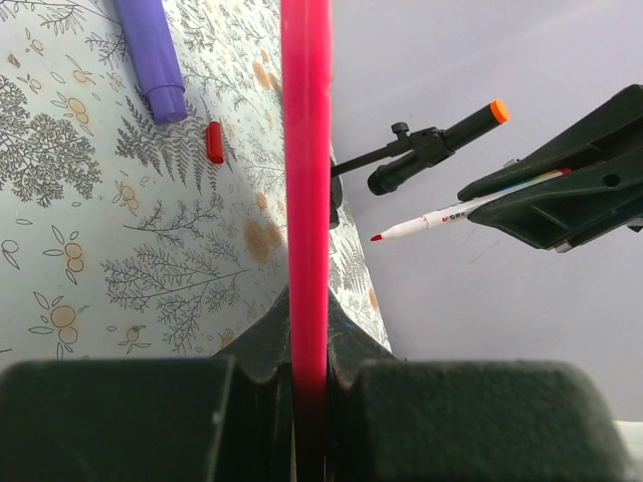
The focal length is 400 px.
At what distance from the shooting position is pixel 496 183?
0.800ft

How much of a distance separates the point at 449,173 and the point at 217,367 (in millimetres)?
745

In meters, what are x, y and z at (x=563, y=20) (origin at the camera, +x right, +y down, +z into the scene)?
(0.417, -0.375, 0.651)

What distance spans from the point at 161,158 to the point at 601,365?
72.9 centimetres

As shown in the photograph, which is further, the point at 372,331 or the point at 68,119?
the point at 372,331

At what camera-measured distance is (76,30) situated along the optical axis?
25.9cm

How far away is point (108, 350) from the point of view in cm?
21.4

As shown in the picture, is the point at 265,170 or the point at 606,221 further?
the point at 265,170

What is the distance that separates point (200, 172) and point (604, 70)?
2.211 ft

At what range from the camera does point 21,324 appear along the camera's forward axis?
17.9 cm

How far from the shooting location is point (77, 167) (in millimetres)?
230

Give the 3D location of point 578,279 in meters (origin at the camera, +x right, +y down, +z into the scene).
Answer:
(0.439, 0.058, 0.647)

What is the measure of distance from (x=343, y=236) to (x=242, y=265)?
31.9cm

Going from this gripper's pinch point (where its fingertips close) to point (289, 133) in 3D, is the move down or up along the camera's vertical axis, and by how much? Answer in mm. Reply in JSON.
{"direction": "up", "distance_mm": 34}

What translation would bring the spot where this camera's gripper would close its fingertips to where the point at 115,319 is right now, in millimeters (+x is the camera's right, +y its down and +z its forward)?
(-112, 25, 74)

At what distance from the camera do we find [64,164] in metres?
0.223

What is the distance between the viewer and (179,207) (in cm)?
30.3

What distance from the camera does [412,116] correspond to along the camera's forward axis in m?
0.746

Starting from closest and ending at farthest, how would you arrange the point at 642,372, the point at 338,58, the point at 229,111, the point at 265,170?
the point at 229,111, the point at 265,170, the point at 642,372, the point at 338,58

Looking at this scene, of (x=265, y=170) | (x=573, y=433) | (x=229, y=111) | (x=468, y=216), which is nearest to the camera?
(x=573, y=433)

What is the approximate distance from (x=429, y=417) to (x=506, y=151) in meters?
0.755

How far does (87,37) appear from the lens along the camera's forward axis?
266 millimetres

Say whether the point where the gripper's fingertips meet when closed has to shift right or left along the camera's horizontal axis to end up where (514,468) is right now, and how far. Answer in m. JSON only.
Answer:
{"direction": "right", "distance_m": 0.017}

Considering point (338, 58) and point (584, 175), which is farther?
point (338, 58)

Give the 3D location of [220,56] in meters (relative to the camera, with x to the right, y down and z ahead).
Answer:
(-0.105, -0.212, 0.441)

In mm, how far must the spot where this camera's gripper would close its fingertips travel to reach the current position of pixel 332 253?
436

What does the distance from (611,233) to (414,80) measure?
42.7cm
